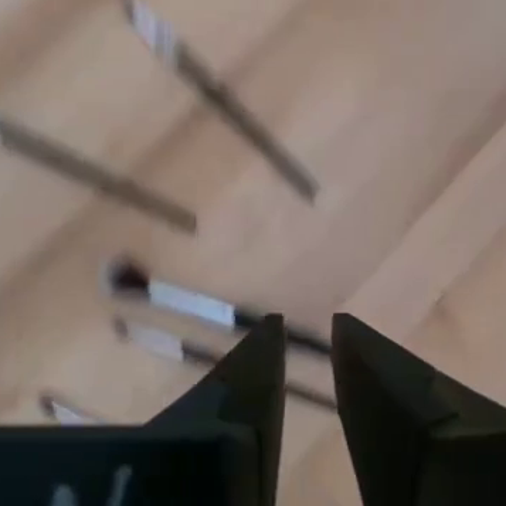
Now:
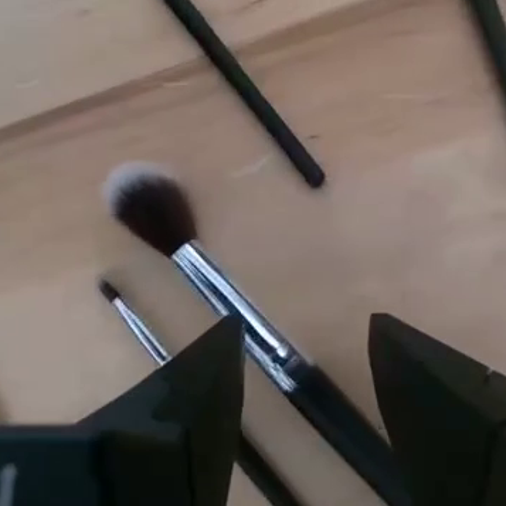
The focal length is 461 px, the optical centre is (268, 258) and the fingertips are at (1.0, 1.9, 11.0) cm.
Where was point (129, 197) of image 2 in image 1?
[118, 272]
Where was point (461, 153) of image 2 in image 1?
[248, 179]
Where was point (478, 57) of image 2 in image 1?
[233, 128]
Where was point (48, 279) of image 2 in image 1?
[85, 337]
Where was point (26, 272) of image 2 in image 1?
[70, 340]
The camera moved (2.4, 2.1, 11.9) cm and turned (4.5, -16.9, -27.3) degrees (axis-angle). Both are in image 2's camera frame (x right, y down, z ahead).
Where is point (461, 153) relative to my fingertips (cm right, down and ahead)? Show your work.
Match in image 1: (248, 179)
Lens distortion: small
Corrected for the turn = (248, 179) rotated by (-4.5, 16.9, 27.3) degrees = (413, 245)
Parallax in y = 245 - 153 = 92 px
Pixels from centre = 245 - 258 = -13 px
Depth = (focal length * move down - pixels from centre * move ahead) / parallax = (461 * 2.1 - (-13) * 11.9) / 92 = (968.1 - (-154.7)) / 92 = 1122.8 / 92 = 12.2 cm
Right of the camera = (x - centre x) * depth / focal length = (461 - 268) * 12.2 / 461 = 5.1 cm
Down from the camera = (y - centre y) * depth / focal length = (153 - 258) * 12.2 / 461 = -2.8 cm
Offset = (right, down, depth) - fingertips = (5.1, -2.8, 12.2) - (1.0, 1.9, 11.0) = (4.1, -4.7, 1.2) cm
If I closed now, would that point be between the fingertips? no
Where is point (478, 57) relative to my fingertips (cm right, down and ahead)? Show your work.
Match in image 1: (233, 128)
Lens distortion: small
Corrected for the turn = (233, 128) rotated by (-4.5, 16.9, 27.3) degrees = (422, 192)
Parallax in y = 192 - 57 = 135 px
Pixels from centre = 192 - 258 = -66 px
Depth = (focal length * move down - pixels from centre * move ahead) / parallax = (461 * 2.1 - (-66) * 11.9) / 135 = (968.1 - (-785.4)) / 135 = 1753.5 / 135 = 13.0 cm
Right of the camera = (x - centre x) * depth / focal length = (478 - 268) * 13.0 / 461 = 5.9 cm
Down from the camera = (y - centre y) * depth / focal length = (57 - 258) * 13.0 / 461 = -5.7 cm
Offset = (right, down, depth) - fingertips = (5.9, -5.7, 13.0) - (1.0, 1.9, 11.0) = (4.9, -7.6, 2.0) cm
If I closed now, would that point be between the fingertips? no
